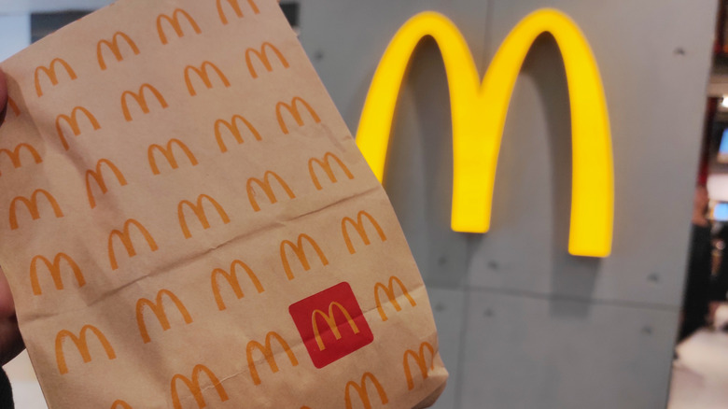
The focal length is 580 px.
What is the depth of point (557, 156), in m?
1.443
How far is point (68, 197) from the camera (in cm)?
56.3
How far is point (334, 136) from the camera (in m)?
0.593
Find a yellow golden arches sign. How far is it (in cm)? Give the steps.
Location: (491, 120)
Endpoints: (385, 51), (612, 184)
Span in pixels = √((612 - 385)² + (184 - 51)²) = 263 px
Real span ≈ 62.0 cm
Distance = focal length · real span / span in pixels = 580 · 62.0 / 263 = 136.7 cm
